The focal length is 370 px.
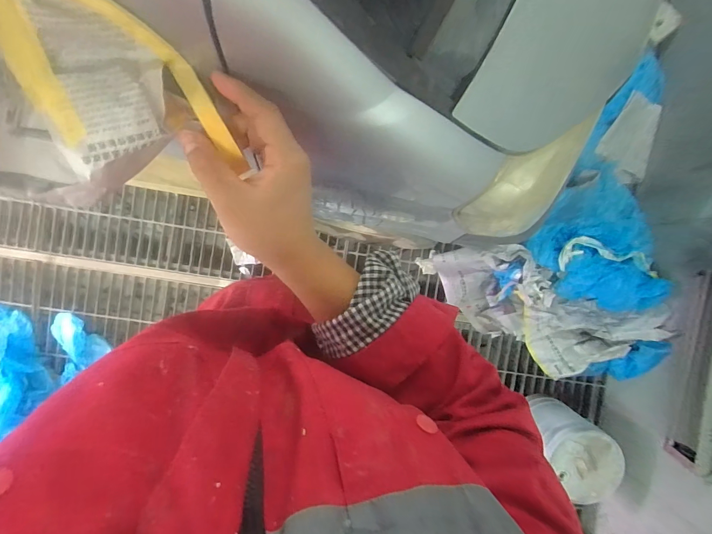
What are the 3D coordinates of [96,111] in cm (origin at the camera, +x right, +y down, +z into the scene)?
(-17.5, -10.5, 25.2)

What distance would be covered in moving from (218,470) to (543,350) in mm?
1377

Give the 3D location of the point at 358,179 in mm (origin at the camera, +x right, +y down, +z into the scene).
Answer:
(4, -105, 450)

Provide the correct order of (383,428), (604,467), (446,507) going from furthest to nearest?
(604,467), (383,428), (446,507)

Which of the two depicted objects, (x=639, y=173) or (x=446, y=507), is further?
(x=639, y=173)

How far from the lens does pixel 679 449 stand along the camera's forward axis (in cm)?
106.6

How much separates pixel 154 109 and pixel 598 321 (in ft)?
4.830

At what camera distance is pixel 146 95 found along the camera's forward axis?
262 mm

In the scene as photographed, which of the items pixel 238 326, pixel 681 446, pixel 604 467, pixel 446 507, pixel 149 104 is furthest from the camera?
pixel 604 467

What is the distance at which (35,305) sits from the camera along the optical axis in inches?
54.41

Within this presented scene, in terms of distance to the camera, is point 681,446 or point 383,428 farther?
point 681,446

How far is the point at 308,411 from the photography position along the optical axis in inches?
9.71

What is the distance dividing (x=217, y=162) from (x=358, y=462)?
0.753 feet

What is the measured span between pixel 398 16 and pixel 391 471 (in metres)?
0.329

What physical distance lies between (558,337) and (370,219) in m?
0.995

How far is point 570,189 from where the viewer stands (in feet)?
4.329

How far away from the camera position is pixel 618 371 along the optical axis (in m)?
1.299

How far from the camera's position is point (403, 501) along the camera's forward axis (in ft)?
0.655

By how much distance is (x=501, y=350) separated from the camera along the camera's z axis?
4.937 ft

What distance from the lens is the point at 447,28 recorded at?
1.093ft

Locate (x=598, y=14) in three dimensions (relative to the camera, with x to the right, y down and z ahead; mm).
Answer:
(378, -393, 583)

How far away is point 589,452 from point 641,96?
130.0cm

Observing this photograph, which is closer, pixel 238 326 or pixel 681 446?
pixel 238 326
